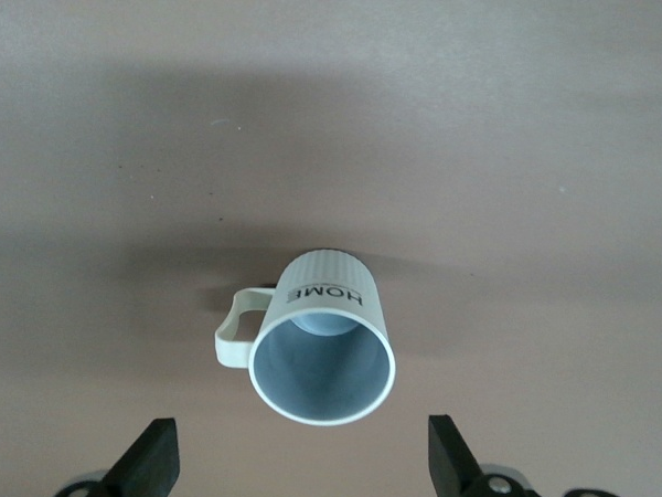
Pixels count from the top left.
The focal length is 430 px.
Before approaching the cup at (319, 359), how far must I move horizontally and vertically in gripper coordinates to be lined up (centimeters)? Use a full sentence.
It's 0.2 centimetres right and 2.6 centimetres down in the gripper's frame.

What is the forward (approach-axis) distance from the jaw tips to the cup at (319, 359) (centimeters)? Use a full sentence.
To be level with the cup at (319, 359), the gripper must still advance 14.9 centimetres.

